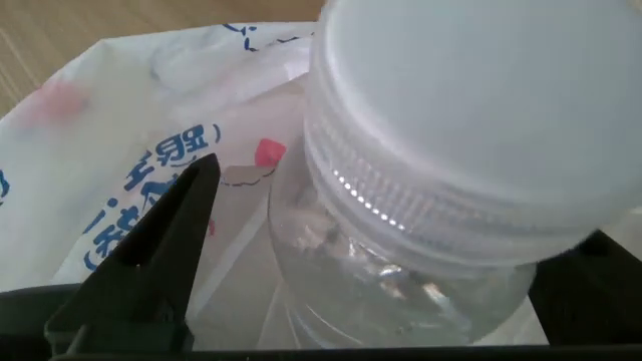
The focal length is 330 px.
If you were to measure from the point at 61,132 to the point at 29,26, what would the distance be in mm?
214

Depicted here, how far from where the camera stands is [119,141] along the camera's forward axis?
0.505 feet

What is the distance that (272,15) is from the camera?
28.3 cm

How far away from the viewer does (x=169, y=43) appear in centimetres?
13.2

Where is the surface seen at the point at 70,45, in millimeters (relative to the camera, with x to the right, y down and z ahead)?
(-198, -106, 259)

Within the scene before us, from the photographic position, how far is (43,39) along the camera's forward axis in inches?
10.31

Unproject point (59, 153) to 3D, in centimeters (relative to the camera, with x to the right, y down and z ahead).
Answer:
(-11.2, -1.1, 14.0)

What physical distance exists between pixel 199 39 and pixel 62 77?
5.4cm

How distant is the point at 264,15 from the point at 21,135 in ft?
0.688

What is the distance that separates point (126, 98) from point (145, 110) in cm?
1.0

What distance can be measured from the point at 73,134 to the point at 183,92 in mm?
48

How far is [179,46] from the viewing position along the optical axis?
0.133m

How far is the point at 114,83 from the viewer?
135 millimetres

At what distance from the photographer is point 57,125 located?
0.441 ft

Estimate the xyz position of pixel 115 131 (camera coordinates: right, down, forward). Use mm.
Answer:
(-93, -22, 149)

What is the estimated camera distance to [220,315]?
0.648ft

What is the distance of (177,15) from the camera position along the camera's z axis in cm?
27.8
